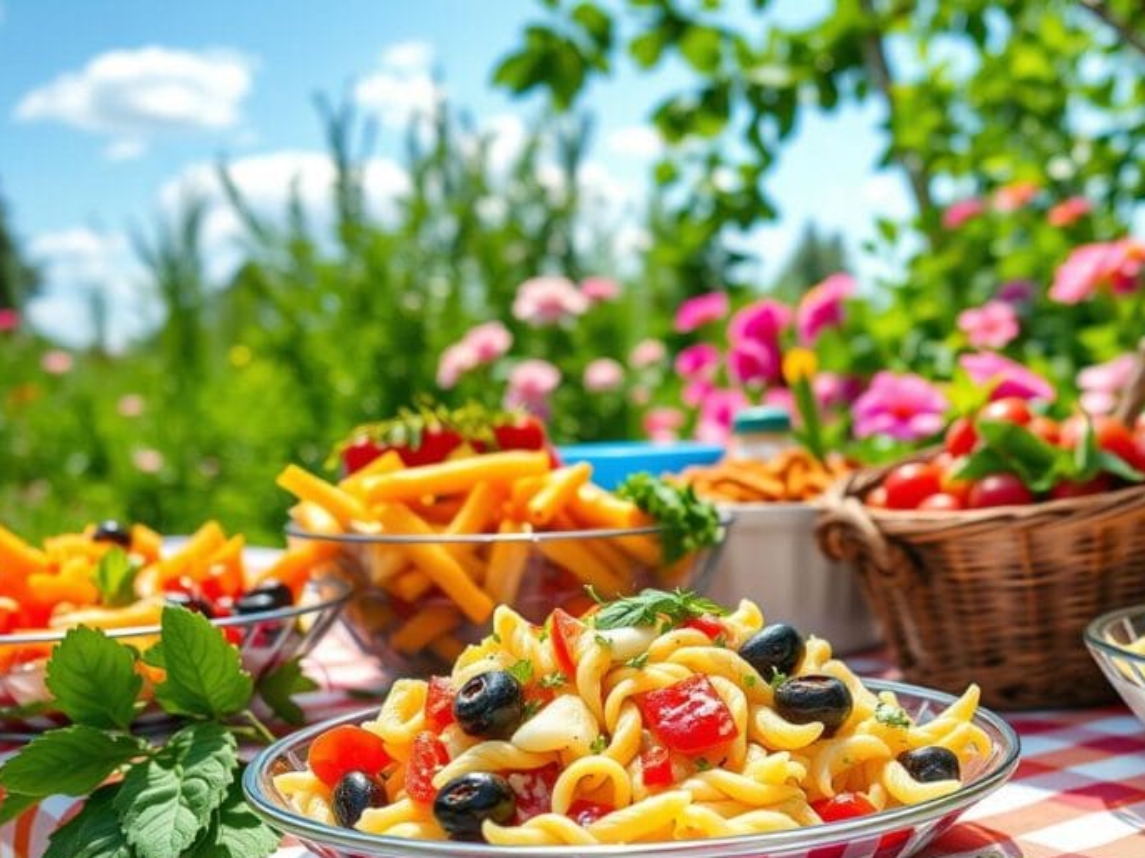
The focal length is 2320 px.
measured depth of the bowl of carrot sticks located at x=489, y=540 (centimeters) ... 119.1
the spot at x=764, y=672 camera distance (centimeters) ... 93.7
the spot at x=764, y=672 to the bowl of carrot sticks located at x=489, y=540 straight line (centimeters) ... 29.8
farther one between the spot at x=679, y=807 and the spot at x=674, y=525 ... spot at x=674, y=525
distance from camera to the spot at x=672, y=545 (centimeters) ... 124.2
estimated 3D distance, the spot at x=674, y=525 to the spot at x=679, y=807 (centimeters) ... 39.0
